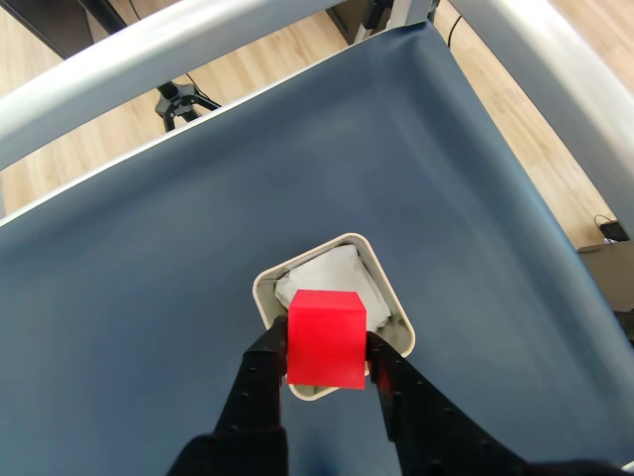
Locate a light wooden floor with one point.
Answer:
[257,60]

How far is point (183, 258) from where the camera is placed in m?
0.21

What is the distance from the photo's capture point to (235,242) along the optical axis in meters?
0.21

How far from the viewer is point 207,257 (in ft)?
0.70

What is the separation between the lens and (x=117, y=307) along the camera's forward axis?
21.1 cm

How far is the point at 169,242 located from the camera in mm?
216
